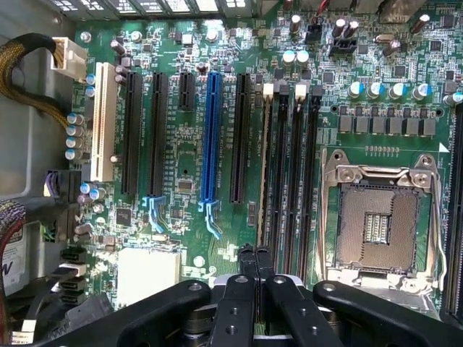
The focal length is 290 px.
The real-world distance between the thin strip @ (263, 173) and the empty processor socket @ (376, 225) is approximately 8.5 centimeters.
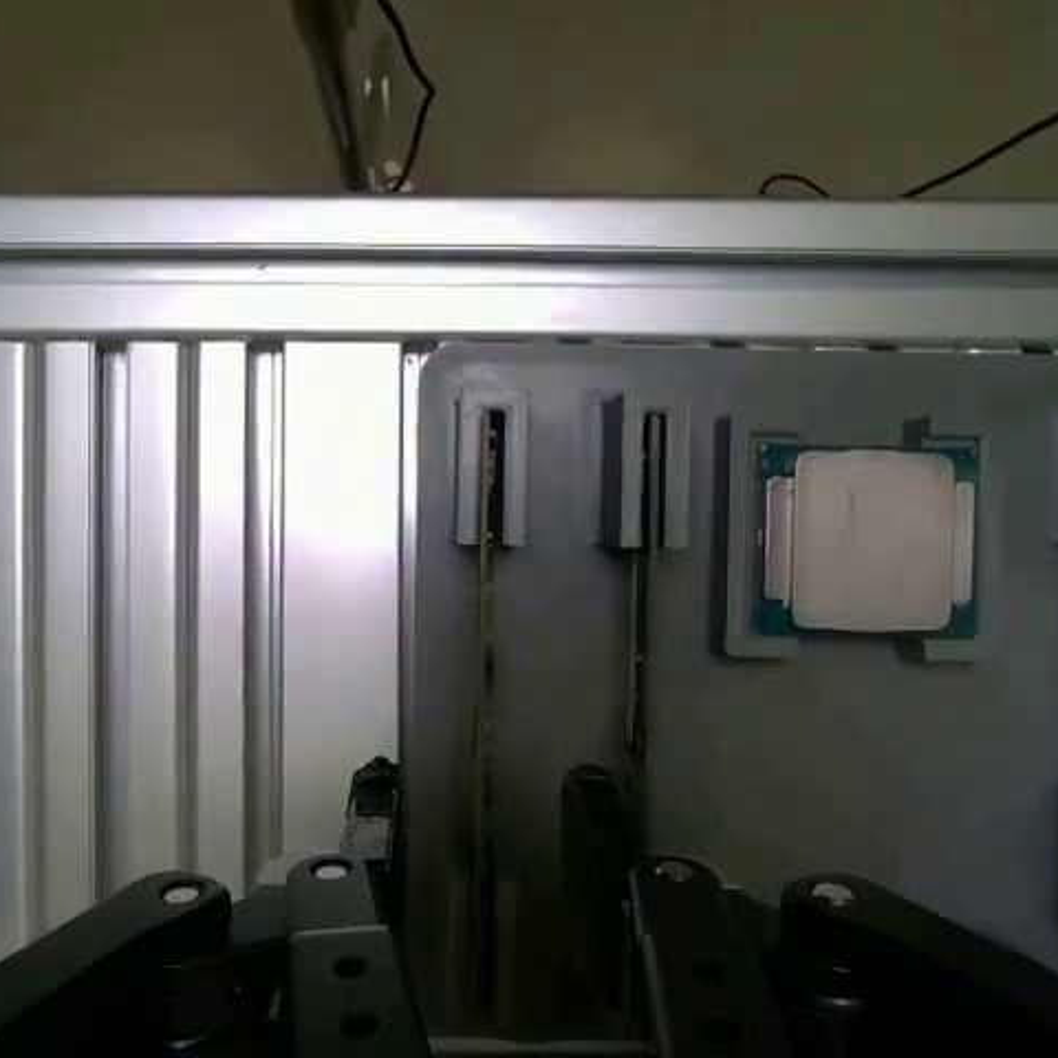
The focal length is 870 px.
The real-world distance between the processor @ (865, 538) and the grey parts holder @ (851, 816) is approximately 7.1 centimeters.
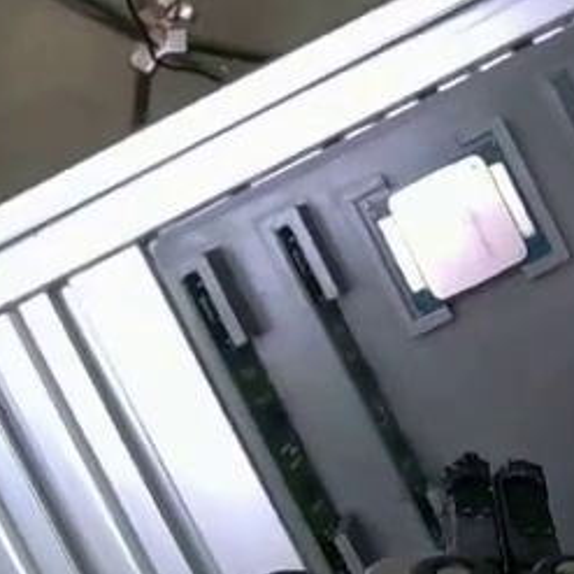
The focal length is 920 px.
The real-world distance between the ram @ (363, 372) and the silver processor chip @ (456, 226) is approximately 6.4 centimeters.
